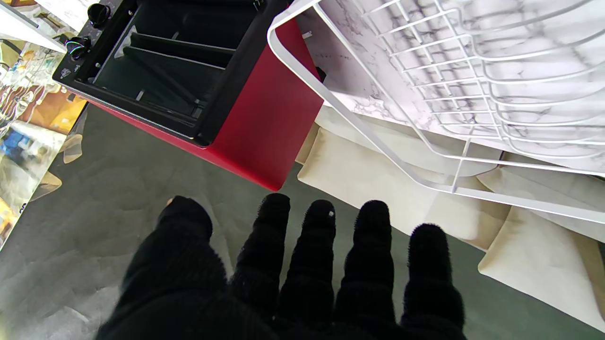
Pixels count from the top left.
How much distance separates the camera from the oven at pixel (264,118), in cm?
Somewhere near 29.9 centimeters.
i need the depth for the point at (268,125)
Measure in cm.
It's 30.8 centimeters away.
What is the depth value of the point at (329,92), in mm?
Estimated at 247 millimeters.
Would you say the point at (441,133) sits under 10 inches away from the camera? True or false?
false
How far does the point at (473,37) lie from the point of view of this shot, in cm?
Depth: 23.1 centimeters.
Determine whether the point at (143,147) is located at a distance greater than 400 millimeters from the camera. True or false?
true
